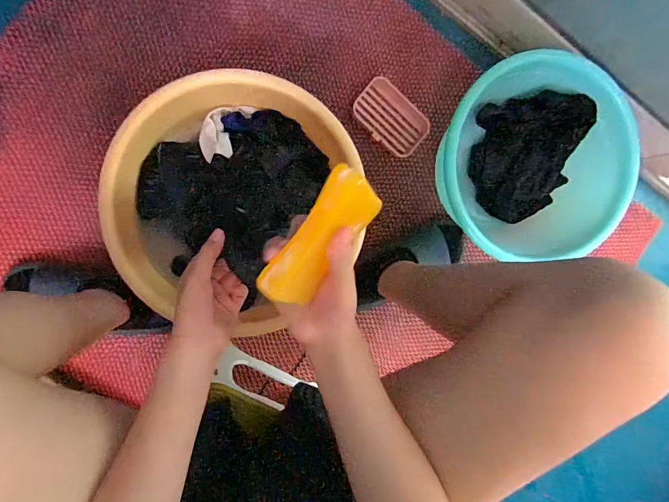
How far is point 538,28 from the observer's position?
0.655 metres

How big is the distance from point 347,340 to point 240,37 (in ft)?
2.245

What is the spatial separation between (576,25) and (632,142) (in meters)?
0.196

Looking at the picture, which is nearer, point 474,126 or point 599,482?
point 474,126

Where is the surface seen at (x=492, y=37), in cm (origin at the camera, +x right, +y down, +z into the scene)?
(26.6, -36.5, 70.1)

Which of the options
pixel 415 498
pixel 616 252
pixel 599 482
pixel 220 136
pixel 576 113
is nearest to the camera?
pixel 415 498

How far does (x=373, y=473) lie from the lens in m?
0.334

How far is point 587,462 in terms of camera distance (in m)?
1.042

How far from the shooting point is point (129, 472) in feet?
1.028

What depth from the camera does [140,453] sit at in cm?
32.0

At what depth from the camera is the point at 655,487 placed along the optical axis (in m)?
0.950

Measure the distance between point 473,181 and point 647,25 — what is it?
1.004 ft

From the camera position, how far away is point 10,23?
1.776 ft

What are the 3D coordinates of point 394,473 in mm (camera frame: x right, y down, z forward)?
(48, 183, 329)

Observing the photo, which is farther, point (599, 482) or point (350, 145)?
point (599, 482)

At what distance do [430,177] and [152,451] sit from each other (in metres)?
0.585

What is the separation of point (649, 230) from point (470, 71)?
0.476 metres

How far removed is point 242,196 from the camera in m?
0.601

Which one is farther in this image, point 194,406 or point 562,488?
point 562,488

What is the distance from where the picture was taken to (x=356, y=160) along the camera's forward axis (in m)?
0.581

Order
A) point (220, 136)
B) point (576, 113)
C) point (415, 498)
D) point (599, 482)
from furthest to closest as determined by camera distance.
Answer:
point (599, 482)
point (576, 113)
point (220, 136)
point (415, 498)

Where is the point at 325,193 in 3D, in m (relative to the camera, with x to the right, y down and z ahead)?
(-0.007, -0.038, 0.262)

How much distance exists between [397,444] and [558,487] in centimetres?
101.0
